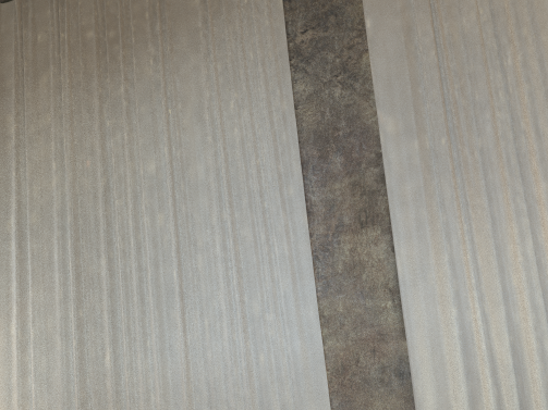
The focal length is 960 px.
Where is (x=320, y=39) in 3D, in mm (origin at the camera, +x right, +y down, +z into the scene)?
(547, -1996, 11916)

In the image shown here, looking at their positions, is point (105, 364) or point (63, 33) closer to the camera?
point (105, 364)

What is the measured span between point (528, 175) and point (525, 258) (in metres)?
0.88

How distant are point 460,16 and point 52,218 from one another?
5.43 meters

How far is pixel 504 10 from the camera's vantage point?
1118cm

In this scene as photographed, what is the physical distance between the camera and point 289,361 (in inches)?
417

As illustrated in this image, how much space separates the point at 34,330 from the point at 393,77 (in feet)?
17.1

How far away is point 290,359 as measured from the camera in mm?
10580

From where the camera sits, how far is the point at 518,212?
10.5 m

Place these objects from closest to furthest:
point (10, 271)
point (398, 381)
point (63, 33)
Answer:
point (398, 381) < point (10, 271) < point (63, 33)

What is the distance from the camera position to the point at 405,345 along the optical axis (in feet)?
34.3

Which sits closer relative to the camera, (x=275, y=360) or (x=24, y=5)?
(x=275, y=360)

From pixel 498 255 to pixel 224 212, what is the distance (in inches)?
122

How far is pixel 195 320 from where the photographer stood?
36.2ft

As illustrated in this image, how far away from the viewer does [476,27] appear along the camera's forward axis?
1120 cm

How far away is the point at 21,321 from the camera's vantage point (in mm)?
11598

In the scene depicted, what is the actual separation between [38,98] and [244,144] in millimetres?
3040

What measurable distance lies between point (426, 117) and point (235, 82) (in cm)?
234

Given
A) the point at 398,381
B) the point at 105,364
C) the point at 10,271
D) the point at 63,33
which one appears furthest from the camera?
the point at 63,33

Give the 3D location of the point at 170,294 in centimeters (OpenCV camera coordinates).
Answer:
(-122, 106, 1123)

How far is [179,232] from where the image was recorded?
37.6ft

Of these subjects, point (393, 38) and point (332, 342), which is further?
point (393, 38)

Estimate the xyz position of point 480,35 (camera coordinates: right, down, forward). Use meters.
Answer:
(2.27, -1.88, 11.16)
